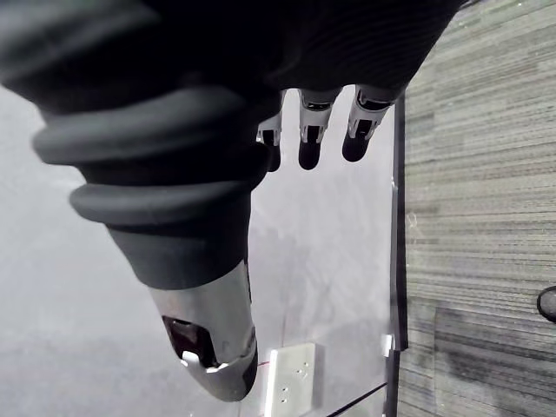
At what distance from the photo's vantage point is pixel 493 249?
0.493 metres

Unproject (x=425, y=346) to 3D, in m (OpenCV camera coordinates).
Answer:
(0.313, 0.260, 0.534)

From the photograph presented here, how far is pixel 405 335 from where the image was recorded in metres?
0.553

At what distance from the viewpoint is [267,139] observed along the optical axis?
144 mm

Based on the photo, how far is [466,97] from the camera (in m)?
0.582

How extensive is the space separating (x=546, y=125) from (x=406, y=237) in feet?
1.051

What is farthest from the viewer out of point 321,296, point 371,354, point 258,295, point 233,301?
point 371,354

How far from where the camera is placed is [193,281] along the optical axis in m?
0.061

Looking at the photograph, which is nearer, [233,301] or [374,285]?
[233,301]

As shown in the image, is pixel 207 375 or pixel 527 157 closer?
pixel 207 375

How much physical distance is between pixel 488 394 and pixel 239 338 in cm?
61.0

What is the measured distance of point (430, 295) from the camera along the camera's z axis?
0.547m

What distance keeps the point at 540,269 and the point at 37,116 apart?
0.685m

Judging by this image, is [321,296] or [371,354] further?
[371,354]

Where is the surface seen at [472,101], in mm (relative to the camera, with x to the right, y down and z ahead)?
(439, -256, 572)

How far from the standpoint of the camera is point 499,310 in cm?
46.9

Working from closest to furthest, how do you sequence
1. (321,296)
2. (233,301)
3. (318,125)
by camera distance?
(233,301), (318,125), (321,296)

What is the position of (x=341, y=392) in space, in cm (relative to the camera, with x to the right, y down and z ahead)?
(10.8, 26.7, 40.4)

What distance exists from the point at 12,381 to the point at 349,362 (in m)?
0.416

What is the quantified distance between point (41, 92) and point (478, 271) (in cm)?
64.2

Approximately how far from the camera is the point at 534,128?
0.487 m

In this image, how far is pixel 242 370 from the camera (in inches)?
3.22

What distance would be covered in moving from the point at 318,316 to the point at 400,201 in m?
0.381
